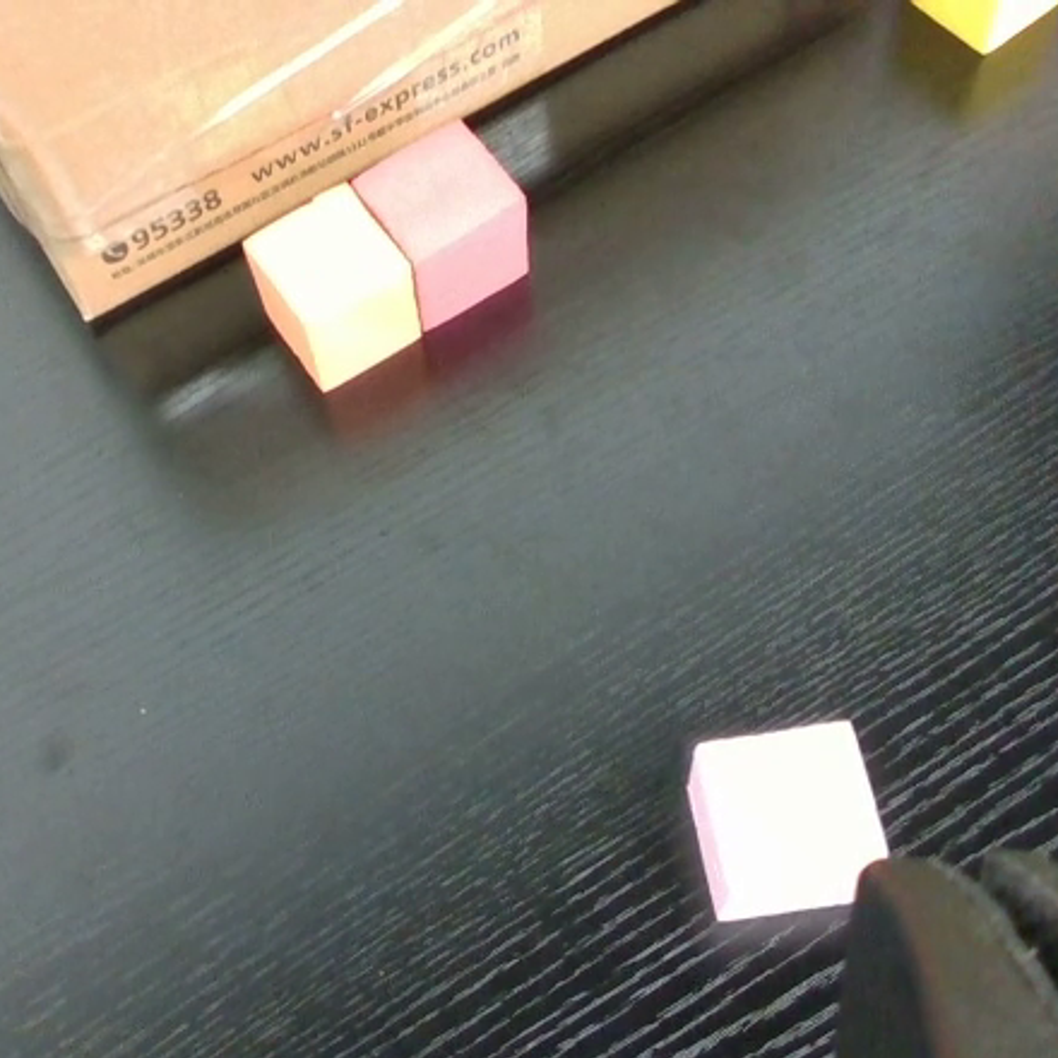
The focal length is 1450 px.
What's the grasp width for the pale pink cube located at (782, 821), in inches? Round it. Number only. 2
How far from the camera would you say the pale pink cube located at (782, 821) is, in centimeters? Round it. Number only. 34
